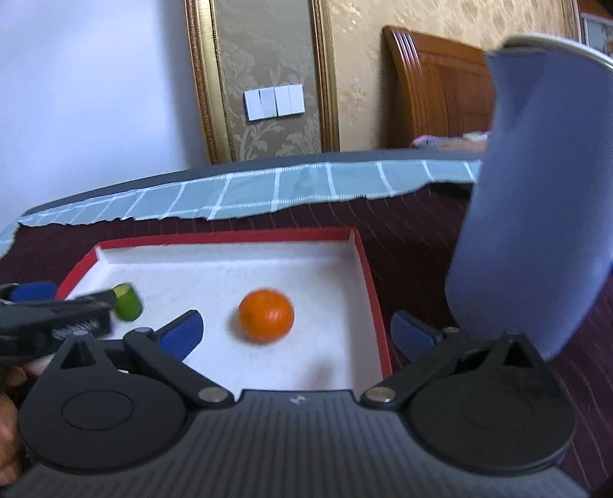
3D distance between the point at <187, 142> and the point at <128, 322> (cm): 73.8
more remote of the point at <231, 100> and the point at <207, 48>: point at <231, 100>
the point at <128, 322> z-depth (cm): 23.7
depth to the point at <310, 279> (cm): 27.0
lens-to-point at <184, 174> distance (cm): 57.3
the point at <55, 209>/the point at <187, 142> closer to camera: point at <55, 209>
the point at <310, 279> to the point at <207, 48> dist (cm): 69.8
